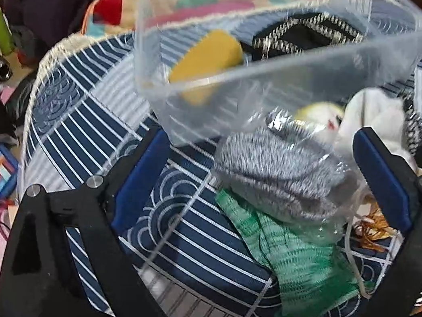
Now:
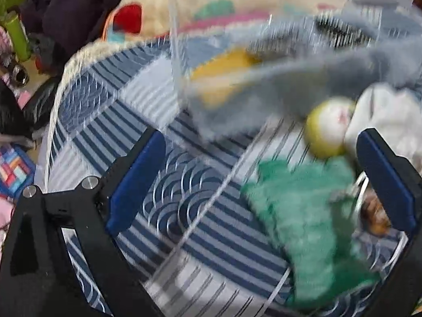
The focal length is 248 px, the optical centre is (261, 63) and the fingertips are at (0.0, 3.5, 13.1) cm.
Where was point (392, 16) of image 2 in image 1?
[382, 7]
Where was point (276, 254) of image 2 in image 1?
[257, 264]
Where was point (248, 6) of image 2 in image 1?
out of view
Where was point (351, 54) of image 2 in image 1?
[338, 49]
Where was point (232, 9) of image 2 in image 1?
out of view
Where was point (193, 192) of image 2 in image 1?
[164, 202]
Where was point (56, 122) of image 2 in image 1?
[30, 121]
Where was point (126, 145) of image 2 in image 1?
[97, 148]
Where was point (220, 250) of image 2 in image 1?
[195, 262]
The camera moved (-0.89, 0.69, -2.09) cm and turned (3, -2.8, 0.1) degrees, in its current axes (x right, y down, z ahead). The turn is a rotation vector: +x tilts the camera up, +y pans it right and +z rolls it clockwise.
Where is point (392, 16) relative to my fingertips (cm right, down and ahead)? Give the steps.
Match in image 1: (382, 7)
Lens distortion: too large to triangulate
Depth: about 27.2 cm
Right of the camera: about 16.0 cm
Down from the camera: about -5.7 cm
From the fingertips = (right, down, depth) - fingertips = (16.0, -5.7, 27.2) - (0.0, 3.5, 13.1) = (16.0, -9.2, 14.1) cm
Is that point where the fingertips would close? no
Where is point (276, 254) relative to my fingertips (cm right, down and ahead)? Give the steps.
Match in image 1: (257, 264)
Lens distortion: too large to triangulate
Depth: about 13.2 cm
Right of the camera: about 1.0 cm
Down from the camera: about 13.0 cm
From the fingertips = (right, down, depth) - fingertips = (1.0, 13.0, 13.2) - (0.0, 3.5, 13.1) = (1.0, 9.5, 0.1) cm
Is that point where the fingertips would close? no
